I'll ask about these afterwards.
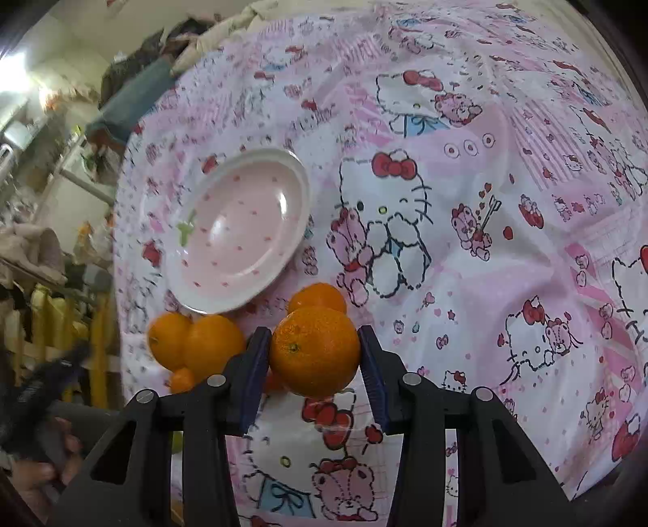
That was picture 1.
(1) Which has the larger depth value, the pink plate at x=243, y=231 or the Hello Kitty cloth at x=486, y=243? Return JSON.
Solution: {"value": "pink plate"}
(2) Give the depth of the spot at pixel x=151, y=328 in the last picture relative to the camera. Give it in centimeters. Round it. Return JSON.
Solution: {"value_cm": 21}
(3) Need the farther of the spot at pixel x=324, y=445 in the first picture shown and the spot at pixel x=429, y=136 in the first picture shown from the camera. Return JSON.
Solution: {"value": "spot at pixel x=429, y=136 in the first picture shown"}
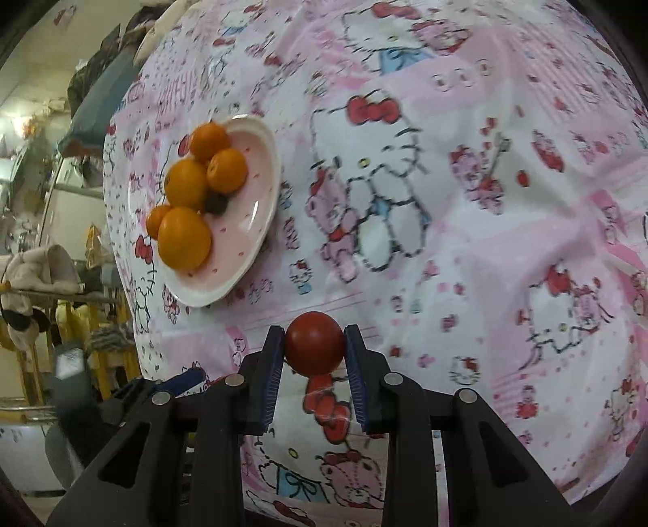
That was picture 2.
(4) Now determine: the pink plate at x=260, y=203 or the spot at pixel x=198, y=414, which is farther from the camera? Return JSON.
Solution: {"value": "pink plate at x=260, y=203"}
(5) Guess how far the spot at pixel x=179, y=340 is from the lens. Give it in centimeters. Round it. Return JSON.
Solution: {"value_cm": 25}
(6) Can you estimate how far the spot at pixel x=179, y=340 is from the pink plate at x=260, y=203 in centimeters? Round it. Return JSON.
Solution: {"value_cm": 18}
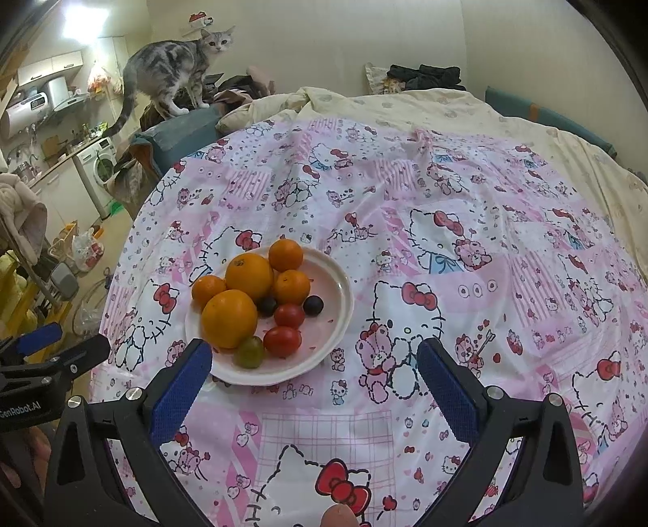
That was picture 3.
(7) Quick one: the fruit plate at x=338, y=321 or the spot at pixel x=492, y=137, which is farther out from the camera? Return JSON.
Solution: {"value": "spot at pixel x=492, y=137"}
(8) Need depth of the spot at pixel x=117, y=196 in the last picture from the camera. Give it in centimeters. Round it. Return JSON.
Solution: {"value_cm": 65}
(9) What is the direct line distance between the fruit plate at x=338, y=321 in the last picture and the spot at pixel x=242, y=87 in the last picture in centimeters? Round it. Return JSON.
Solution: {"value_cm": 128}
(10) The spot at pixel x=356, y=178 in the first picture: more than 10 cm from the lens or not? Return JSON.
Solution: {"value": true}
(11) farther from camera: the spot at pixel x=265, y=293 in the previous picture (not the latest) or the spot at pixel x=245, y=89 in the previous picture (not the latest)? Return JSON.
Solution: {"value": "spot at pixel x=245, y=89 in the previous picture (not the latest)"}
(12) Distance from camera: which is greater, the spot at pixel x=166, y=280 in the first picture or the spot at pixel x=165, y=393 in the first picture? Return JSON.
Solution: {"value": "spot at pixel x=166, y=280 in the first picture"}
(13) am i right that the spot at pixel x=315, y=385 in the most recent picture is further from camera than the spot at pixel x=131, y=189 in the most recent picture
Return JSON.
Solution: {"value": false}
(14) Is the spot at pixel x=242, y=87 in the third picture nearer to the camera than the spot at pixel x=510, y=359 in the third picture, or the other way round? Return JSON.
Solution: {"value": "spot at pixel x=510, y=359 in the third picture"}
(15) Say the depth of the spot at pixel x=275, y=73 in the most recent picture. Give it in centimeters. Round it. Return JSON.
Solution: {"value_cm": 112}
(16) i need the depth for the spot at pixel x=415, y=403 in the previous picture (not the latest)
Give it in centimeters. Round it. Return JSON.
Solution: {"value_cm": 6}
